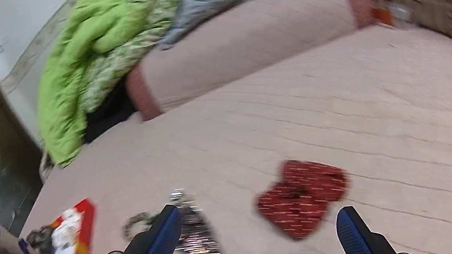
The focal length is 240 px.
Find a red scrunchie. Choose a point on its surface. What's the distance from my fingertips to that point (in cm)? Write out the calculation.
Where the fingertips would meet: at (261, 210), depth: about 12.9 cm
Red scrunchie: at (303, 197), depth: about 21.5 cm
Ahead = object depth - fingertip depth = 21.5 - 12.9 = 8.6 cm
Right of the fingertips: about 3.9 cm
Down from the fingertips: about 1.2 cm
Total distance = sqrt(ahead^2 + right^2 + down^2) = sqrt(8.6^2 + 3.9^2 + 1.2^2) = 9.5 cm
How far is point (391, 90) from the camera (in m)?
0.330
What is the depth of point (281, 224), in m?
0.208
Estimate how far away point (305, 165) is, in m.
0.247
